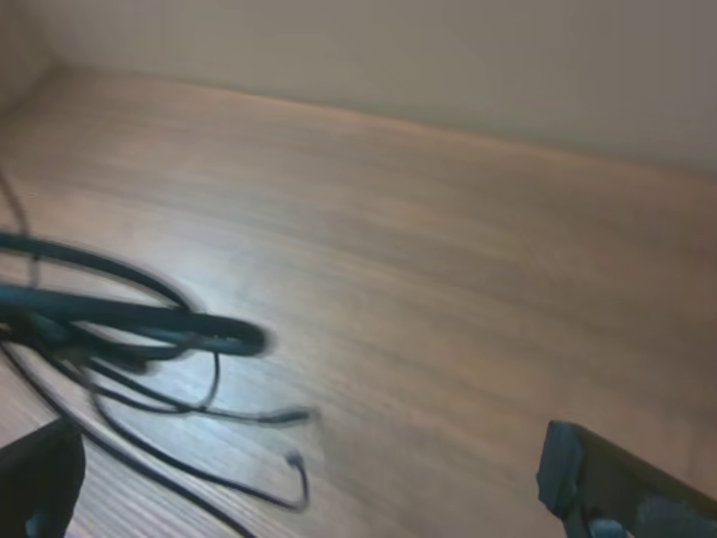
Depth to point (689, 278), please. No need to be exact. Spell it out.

Fifty centimetres.

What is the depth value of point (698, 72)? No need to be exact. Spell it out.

Fifty centimetres.

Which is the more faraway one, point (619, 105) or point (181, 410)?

Point (619, 105).

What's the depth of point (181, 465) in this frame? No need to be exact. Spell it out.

Forty-five centimetres.

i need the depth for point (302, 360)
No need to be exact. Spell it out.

Forty-nine centimetres.

